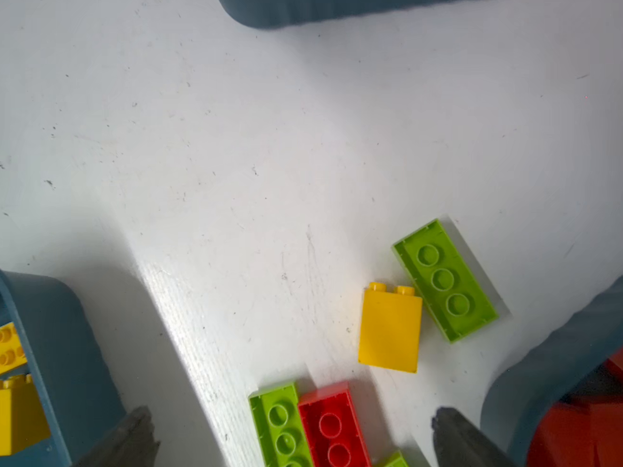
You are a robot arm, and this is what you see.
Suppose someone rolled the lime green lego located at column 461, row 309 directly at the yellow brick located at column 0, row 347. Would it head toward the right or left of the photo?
left

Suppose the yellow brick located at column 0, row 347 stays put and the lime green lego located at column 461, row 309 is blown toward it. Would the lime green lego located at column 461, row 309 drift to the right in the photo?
no

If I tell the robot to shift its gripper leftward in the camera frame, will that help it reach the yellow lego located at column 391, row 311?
no

